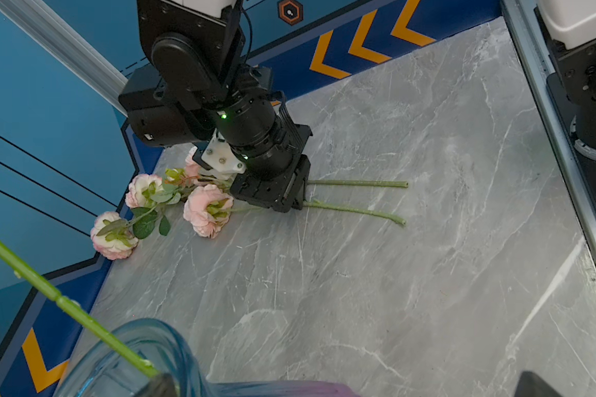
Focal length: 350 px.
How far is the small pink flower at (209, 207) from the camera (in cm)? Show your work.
True size ≈ 6.7 cm
Endpoints: (194, 229), (221, 190)
Apparent size = √((221 − 194)² + (229 − 190)²) = 47 px
Depth = focal length × true size ÷ apparent size = 350 × 6.7 ÷ 47 = 49.9 cm
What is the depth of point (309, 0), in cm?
57.4
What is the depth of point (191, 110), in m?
0.316
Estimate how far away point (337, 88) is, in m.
0.593
